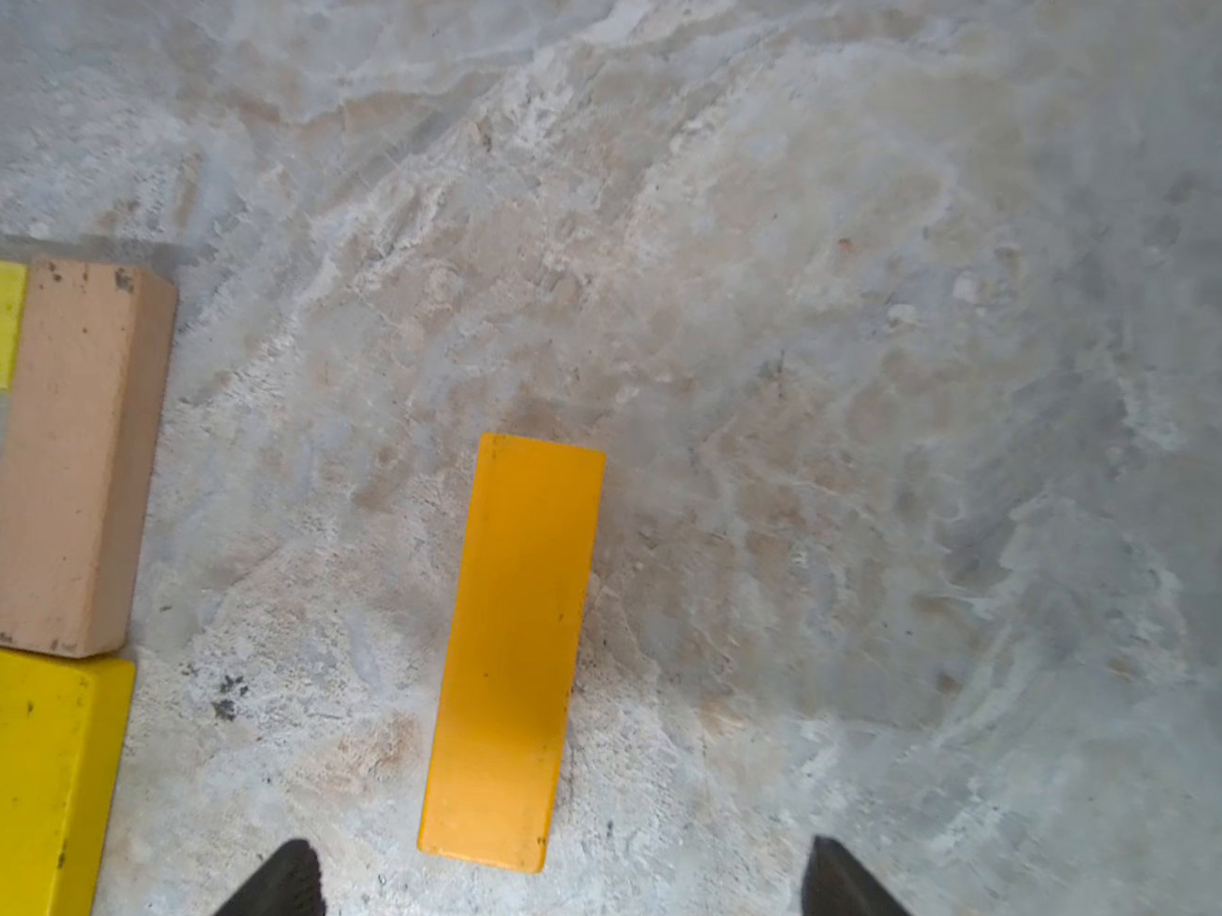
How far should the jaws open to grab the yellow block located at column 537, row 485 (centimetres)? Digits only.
2.9
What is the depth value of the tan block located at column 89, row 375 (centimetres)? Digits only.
15.5
